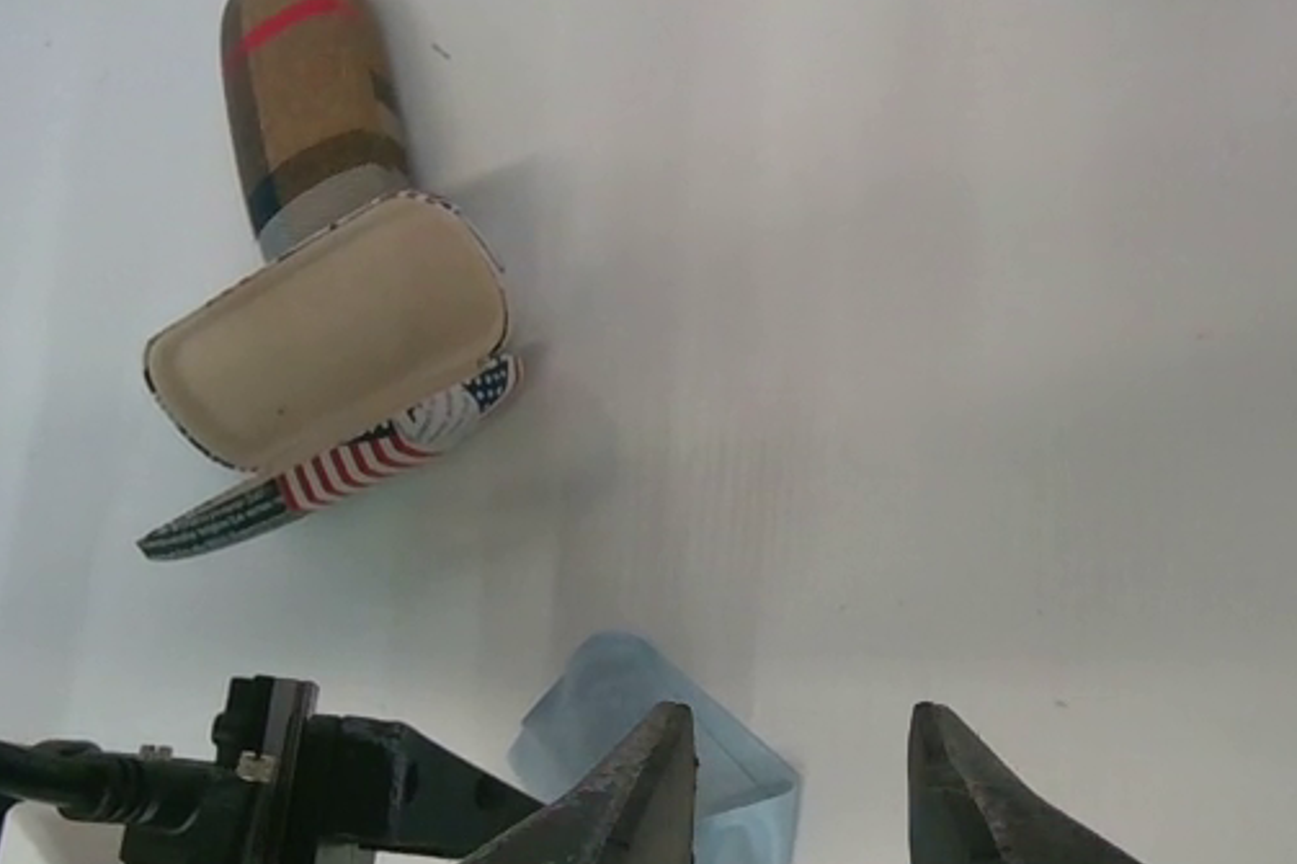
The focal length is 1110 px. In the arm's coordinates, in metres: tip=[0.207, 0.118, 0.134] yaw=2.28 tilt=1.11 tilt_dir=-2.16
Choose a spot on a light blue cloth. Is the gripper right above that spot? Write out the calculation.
Light blue cloth: pixel (614, 682)
Going straight down, the gripper lands at: (1067, 739)
Gap right in the image: about -0.138 m
Gap up in the image: about 0.018 m
Image right, in the arm's axes = (cos(yaw), sin(yaw)) = (cos(2.28), sin(2.28)) = (-0.651, 0.759)
Image up, in the arm's axes = (-sin(yaw), cos(yaw)) = (-0.759, -0.651)
Move = gap right * image right + gap up * image up = -0.138 * (-0.651, 0.759) + 0.018 * (-0.759, -0.651) = (0.076, -0.116) m
New position = tip + move = (0.207, 0.118) + (0.076, -0.116) = (0.283, 0.002) m
Distance to move = sqrt(0.076^2 + (-0.116)^2) = 0.139 m
Lined up (within 0.02 m)? 0.139 >= 0.02, so no
